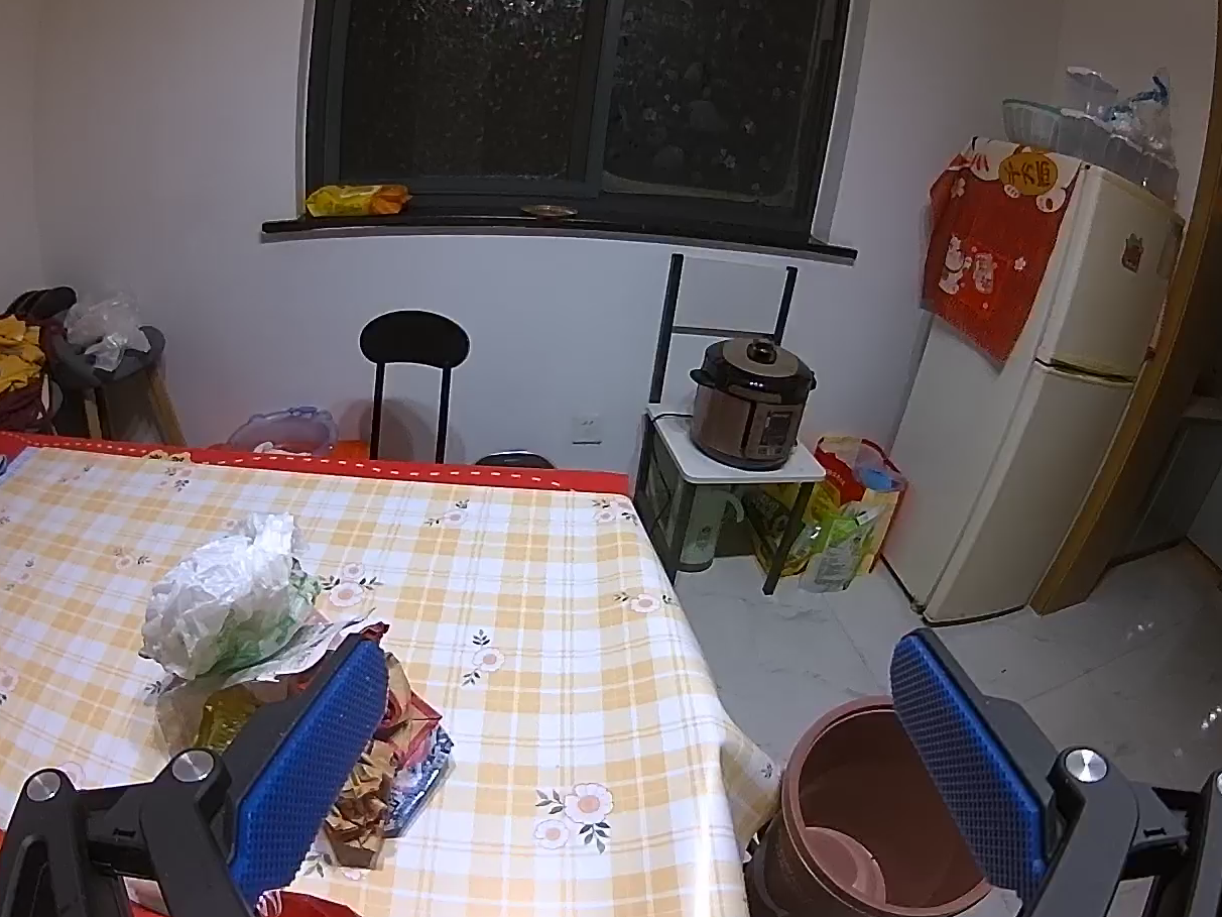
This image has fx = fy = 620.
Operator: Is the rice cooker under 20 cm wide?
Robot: No
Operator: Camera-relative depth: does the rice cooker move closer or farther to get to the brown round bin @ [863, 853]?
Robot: Closer
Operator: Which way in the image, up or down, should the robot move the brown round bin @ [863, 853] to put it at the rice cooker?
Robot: Up
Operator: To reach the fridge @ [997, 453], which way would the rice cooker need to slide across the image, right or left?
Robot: Right
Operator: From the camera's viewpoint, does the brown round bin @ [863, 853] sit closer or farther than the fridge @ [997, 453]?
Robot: Closer
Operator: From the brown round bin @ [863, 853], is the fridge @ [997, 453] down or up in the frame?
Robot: Up
